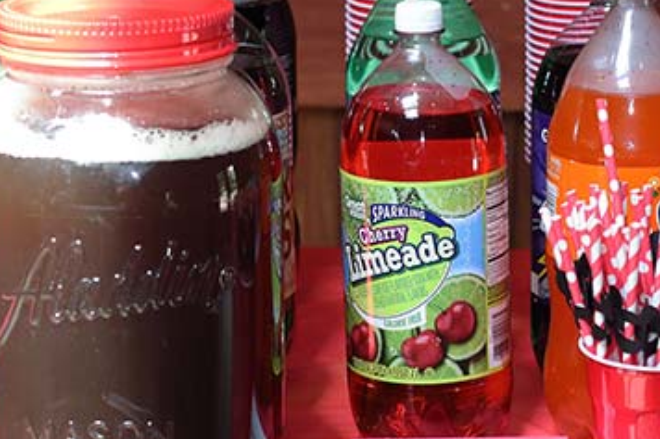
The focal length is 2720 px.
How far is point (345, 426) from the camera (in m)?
1.864
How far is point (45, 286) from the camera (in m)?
1.572
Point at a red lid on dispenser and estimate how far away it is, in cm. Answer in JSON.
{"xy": [112, 30], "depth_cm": 153.5}
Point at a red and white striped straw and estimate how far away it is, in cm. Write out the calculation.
Location: (566, 269)
Endpoints: (544, 208), (592, 351)
Span in pixels = √((592 - 544)² + (351 - 208)²) = 151 px
Physical span ≈ 9.0 cm
Distance = focal length · physical span / span in pixels = 2720 · 9.0 / 151 = 162.1 cm
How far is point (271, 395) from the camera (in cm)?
167.7
